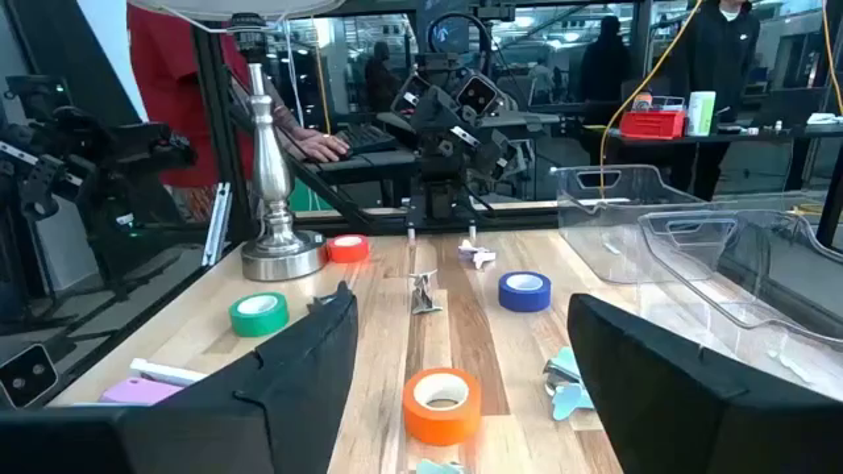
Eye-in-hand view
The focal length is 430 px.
the red-orange tape at (x=441, y=403) from gripper fingertips	26.3 centimeters
